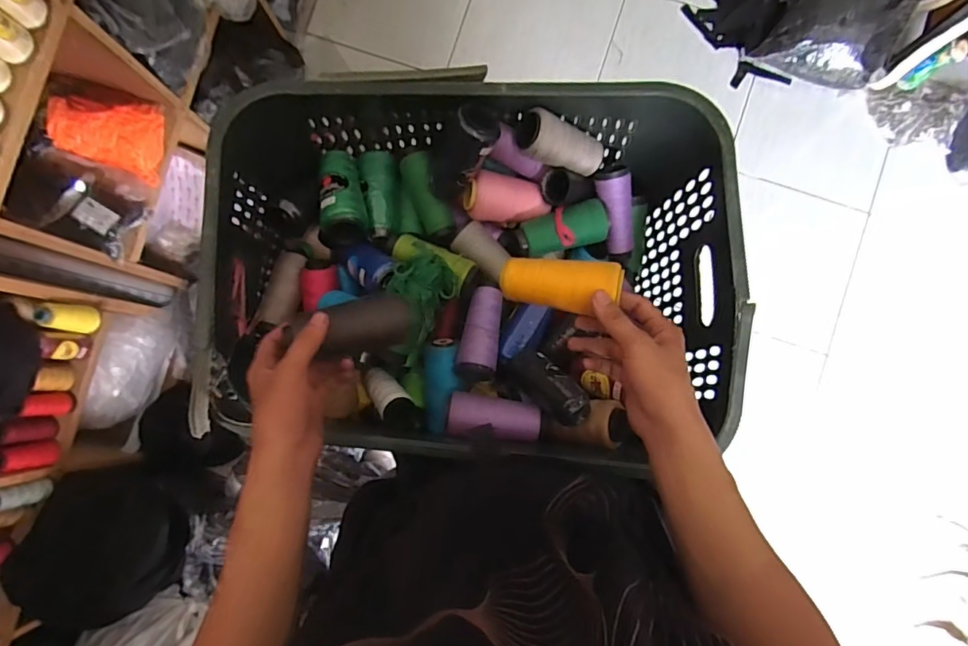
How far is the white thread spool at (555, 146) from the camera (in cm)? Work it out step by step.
Edges: (519, 120), (602, 168)
Actual size: about 11.4 cm
Size in pixels = sqrt((602 - 519)^2 + (168 - 120)^2) = 96 px
Focal length: about 520 px
Depth = focal length * actual size / size in pixels = 520 * 11.4 / 96 = 61.8 cm
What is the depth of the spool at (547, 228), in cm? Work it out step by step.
Edges: (501, 242), (608, 218)
Actual size: about 14.0 cm
Size in pixels = sqrt((608 - 501)^2 + (242 - 218)^2) = 110 px
Depth = focal length * actual size / size in pixels = 520 * 14.0 / 110 = 66.2 cm
